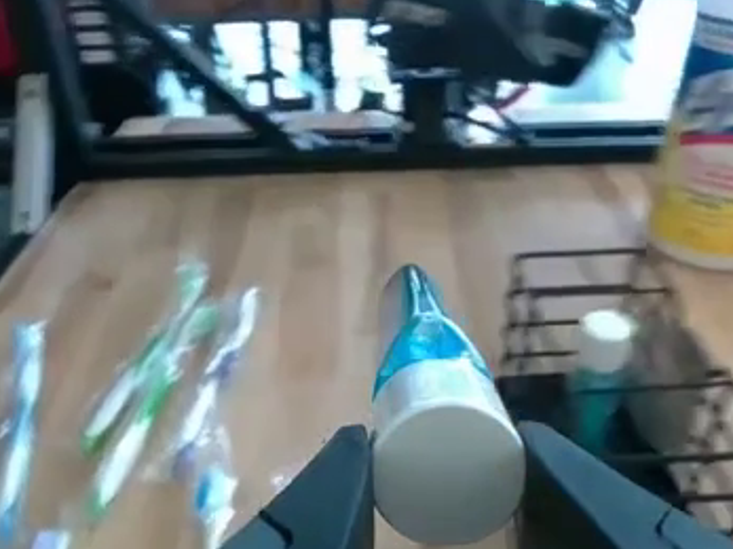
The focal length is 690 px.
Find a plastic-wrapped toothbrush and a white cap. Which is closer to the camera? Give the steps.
Plastic-wrapped toothbrush: at (193, 273), depth ~ 54.6 cm
White cap: at (607, 338), depth ~ 30.5 cm
Depths: 30.5 < 54.6
Closer to the camera: white cap
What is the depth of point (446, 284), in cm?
53.2
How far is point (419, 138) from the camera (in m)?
0.697
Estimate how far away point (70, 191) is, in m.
0.680
